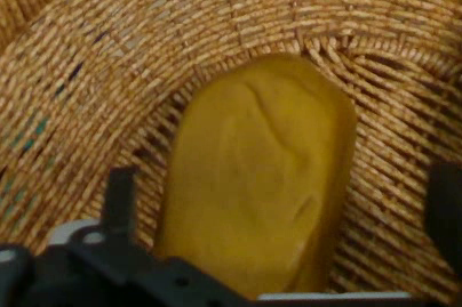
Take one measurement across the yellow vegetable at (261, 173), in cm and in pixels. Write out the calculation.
Real size ~ 5.1 cm
Opposite edges: (170, 153), (345, 193)
Size in the image = sqrt((345 - 170)**2 + (193 - 153)**2) = 180 px
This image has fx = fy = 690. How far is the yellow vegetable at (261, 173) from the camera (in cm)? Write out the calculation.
Depth = focal length * real size / size in the image = 690 * 5.1 / 180 = 19.5 cm
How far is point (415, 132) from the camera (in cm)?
24.1
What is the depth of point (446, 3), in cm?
24.6
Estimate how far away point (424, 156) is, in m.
0.237
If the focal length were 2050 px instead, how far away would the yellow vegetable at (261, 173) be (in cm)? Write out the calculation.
Depth = focal length * real size / size in the image = 2050 * 5.1 / 180 = 58.1 cm
